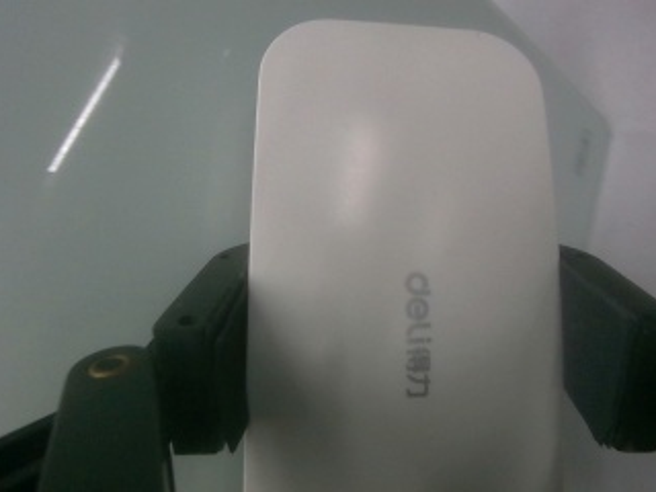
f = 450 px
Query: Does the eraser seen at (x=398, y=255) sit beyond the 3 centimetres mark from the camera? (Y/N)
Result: Y
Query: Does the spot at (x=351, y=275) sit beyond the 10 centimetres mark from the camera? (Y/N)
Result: N
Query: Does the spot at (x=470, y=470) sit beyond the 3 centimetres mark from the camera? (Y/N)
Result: Y
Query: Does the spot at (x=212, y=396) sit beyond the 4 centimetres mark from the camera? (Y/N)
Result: Y
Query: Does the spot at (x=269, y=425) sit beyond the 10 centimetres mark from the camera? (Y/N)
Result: N
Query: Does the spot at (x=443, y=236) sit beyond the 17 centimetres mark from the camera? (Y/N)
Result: N
